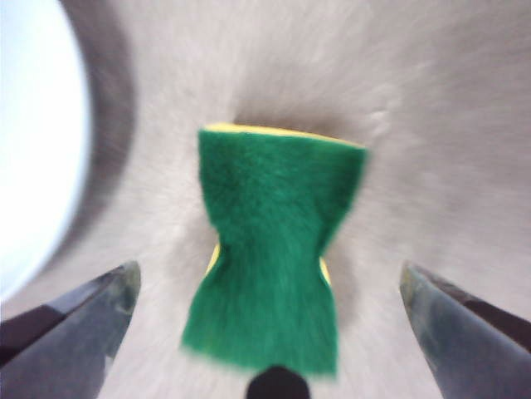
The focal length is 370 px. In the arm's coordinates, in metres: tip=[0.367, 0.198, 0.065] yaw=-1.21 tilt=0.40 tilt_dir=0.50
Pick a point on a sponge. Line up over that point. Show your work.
Sponge: pixel (270, 248)
Spot straight below the gripper: (273, 264)
Offset right in the picture ≈ -0.001 m
Offset up in the picture ≈ 0.006 m
Picture right, in the arm's axes = (cos(yaw), sin(yaw)) = (cos(-1.21), sin(-1.21)) = (0.353, -0.936)
Picture up, in the arm's axes = (-sin(yaw), cos(yaw)) = (0.936, 0.353)
Move = offset right · picture right + offset up · picture up = -0.001 · (0.353, -0.936) + 0.006 · (0.936, 0.353) = (0.005, 0.003) m
Goal = tip + move = (0.367, 0.198) + (0.005, 0.003) = (0.372, 0.201) m
Distance to move = √(0.005² + 0.003²) = 0.006 m
Lined up already (within 0.02 m)? 0.006 < 0.02, so yes
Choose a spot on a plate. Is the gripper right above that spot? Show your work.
Plate: pixel (33, 150)
Spot straight below the gripper: (273, 264)
Offset right in the picture ≈ -0.115 m
Offset up in the picture ≈ 0.048 m
Picture right, in the arm's axes = (cos(yaw), sin(yaw)) = (cos(-1.21), sin(-1.21)) = (0.353, -0.936)
Picture up, in the arm's axes = (-sin(yaw), cos(yaw)) = (0.936, 0.353)
Move = offset right · picture right + offset up · picture up = -0.115 · (0.353, -0.936) + 0.048 · (0.936, 0.353) = (0.004, 0.125) m
Goal = tip + move = (0.367, 0.198) + (0.004, 0.125) = (0.371, 0.323) m
Distance to move = √(0.004² + 0.125²) = 0.125 m
Lined up (within 0.02 m)? 0.125 ≥ 0.02, so no
